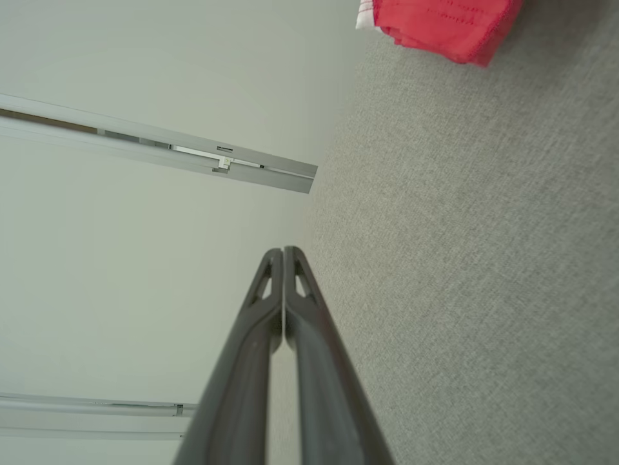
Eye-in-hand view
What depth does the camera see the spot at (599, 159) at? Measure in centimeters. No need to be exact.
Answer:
From where the picture was taken, the spot at (599, 159) is about 13 cm away.
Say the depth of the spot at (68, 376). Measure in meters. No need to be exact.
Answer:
Along the camera's viewing axis, the spot at (68, 376) is 1.00 m out.
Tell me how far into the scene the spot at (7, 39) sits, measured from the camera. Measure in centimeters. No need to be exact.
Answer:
The distance from the camera to the spot at (7, 39) is 51 cm.
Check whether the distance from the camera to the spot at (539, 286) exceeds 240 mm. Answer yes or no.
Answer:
no
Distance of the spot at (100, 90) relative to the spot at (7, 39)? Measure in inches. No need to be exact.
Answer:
Going straight from the spot at (7, 39) to the spot at (100, 90) covers 7 in.
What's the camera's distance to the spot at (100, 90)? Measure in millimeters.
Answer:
In this image, the depth of the spot at (100, 90) is roughly 589 mm.
